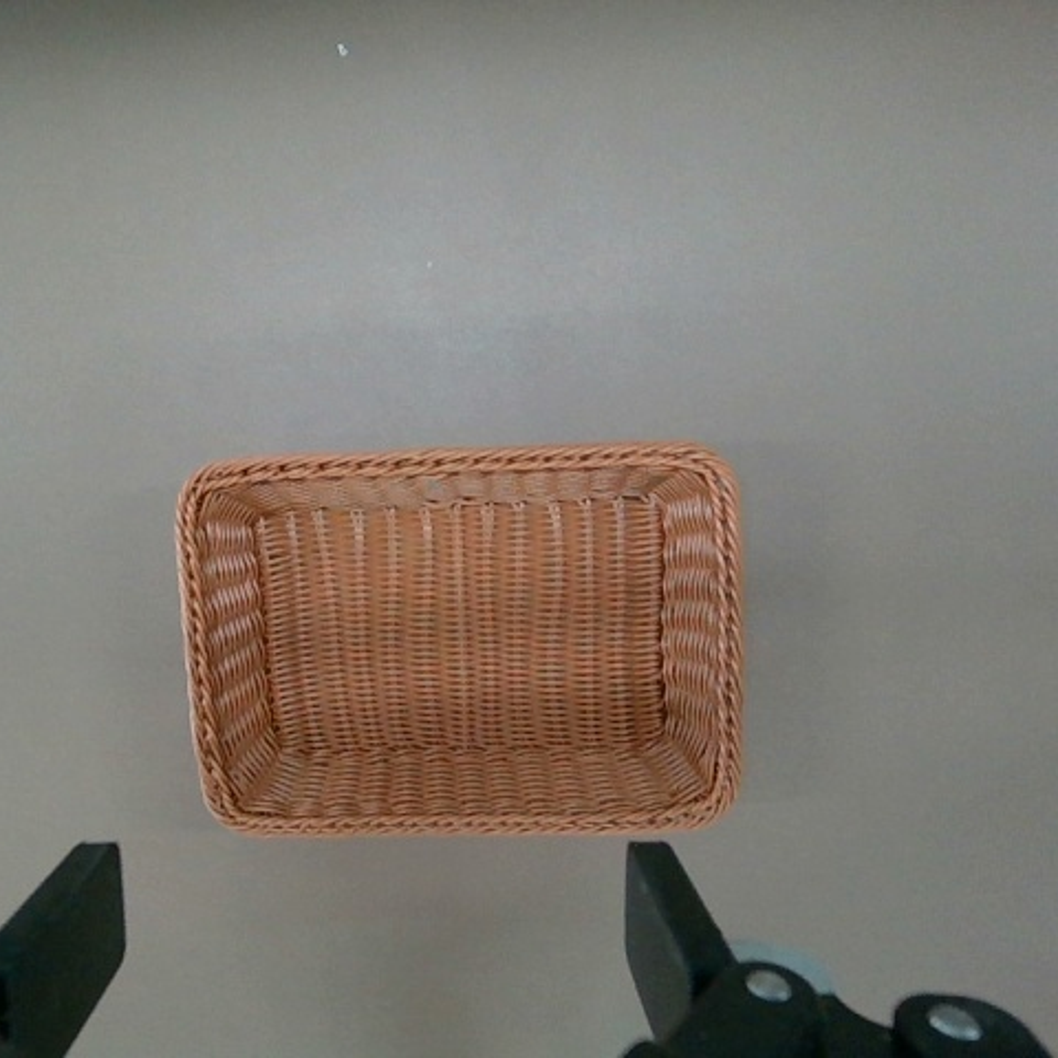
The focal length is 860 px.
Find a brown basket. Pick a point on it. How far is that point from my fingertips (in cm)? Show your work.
Where the fingertips would meet: at (376, 861), depth ≈ 16.4 cm
Brown basket: at (483, 640), depth ≈ 58.4 cm
Forward = object depth − fingertip depth = 58.4 − 16.4 = 42.0 cm
Right of the fingertips ≈ 4.7 cm
Down from the fingertips ≈ 0.7 cm
Distance = √(forward² + right² + down²) = √(42.0² + 4.7² + 0.7²) = 42.3 cm
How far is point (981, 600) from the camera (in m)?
0.563
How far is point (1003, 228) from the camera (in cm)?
53.4
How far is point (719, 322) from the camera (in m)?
0.552
